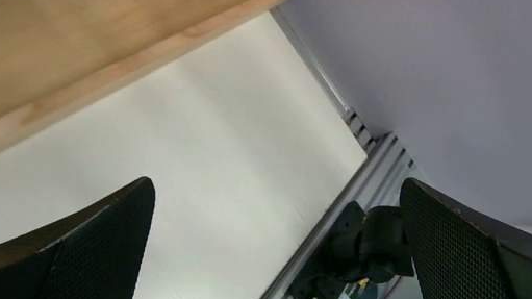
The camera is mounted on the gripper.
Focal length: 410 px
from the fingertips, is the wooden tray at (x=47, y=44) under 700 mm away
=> yep
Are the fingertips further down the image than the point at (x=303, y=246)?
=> nope
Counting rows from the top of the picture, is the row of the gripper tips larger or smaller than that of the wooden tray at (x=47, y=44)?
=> larger
